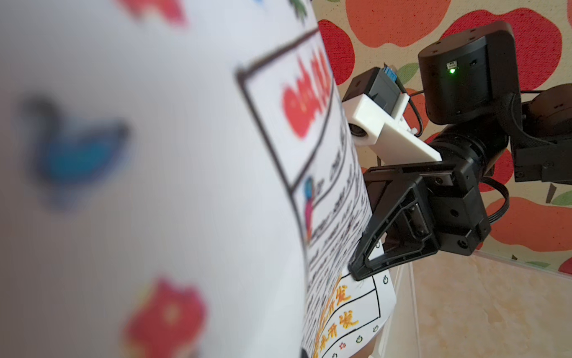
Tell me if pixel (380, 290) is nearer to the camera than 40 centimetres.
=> Yes.
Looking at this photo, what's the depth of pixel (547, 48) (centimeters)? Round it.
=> 47
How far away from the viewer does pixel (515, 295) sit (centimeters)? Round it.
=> 55
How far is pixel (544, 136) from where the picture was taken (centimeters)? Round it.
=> 22
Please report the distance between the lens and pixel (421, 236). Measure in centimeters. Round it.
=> 20
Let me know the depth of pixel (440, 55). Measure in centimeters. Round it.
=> 23
